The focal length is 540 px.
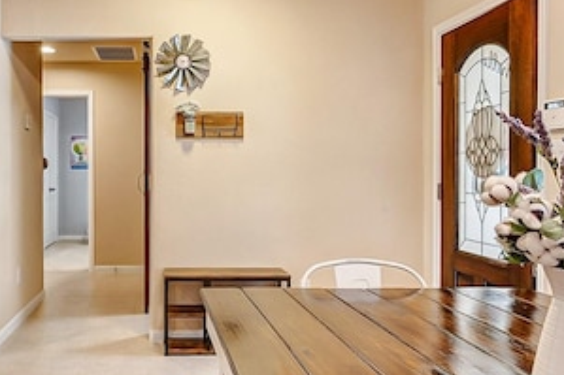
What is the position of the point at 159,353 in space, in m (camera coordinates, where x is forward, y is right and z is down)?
(3.34, -0.78, 1.04)

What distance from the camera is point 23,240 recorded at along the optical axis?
12.7 ft

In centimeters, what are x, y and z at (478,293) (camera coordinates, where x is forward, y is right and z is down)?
(196, 64, 35)

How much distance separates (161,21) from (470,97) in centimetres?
195

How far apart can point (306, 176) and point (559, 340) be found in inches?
109

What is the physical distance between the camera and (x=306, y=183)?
12.2ft

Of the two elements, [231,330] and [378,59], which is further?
[378,59]

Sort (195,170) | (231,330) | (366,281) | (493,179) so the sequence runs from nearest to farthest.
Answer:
(493,179)
(231,330)
(366,281)
(195,170)

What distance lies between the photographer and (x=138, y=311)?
167 inches

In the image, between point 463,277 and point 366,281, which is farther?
point 463,277

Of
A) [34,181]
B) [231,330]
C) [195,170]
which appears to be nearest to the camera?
[231,330]

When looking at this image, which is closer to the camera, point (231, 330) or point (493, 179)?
point (493, 179)

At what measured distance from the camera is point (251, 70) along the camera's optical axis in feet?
11.8

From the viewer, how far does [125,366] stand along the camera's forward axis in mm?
3070

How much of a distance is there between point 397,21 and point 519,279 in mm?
1856

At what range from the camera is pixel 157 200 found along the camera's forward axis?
3493mm

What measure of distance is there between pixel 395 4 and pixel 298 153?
1202mm

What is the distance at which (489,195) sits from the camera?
1099mm

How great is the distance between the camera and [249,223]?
3.64 meters

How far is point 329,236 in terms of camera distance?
3758 millimetres

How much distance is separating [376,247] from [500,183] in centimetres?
279

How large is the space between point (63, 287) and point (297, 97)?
2.99 m

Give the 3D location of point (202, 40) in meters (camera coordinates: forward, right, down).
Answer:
(3.51, -0.54, -0.97)
